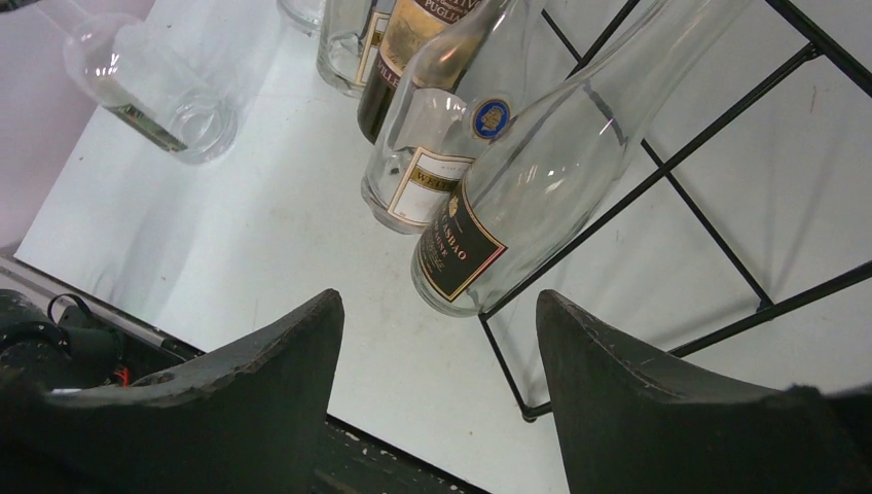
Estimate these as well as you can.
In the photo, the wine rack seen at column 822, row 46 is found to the right of the gripper.
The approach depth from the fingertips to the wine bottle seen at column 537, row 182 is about 109 mm.
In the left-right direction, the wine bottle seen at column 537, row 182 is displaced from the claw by 57 mm to the right.
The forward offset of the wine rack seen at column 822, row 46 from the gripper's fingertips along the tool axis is 91 mm.
